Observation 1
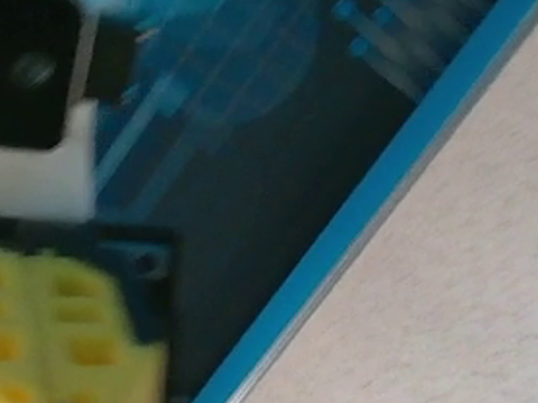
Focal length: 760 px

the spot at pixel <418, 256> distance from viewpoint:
0.693 m
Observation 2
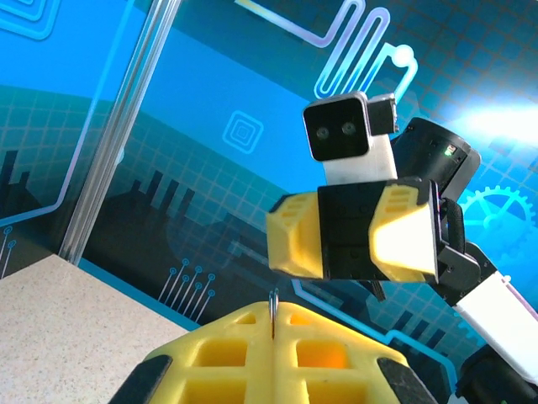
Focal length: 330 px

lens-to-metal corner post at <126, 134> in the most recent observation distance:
0.738 m
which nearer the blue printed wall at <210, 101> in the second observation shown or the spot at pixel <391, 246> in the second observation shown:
the spot at pixel <391, 246> in the second observation shown
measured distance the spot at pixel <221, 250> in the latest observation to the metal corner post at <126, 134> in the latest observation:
0.342 m
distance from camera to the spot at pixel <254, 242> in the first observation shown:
0.833 m
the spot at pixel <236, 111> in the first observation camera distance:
0.781 m
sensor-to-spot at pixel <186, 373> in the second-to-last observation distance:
0.858 m
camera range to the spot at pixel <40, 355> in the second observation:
0.560 m
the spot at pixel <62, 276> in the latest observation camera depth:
0.741 m
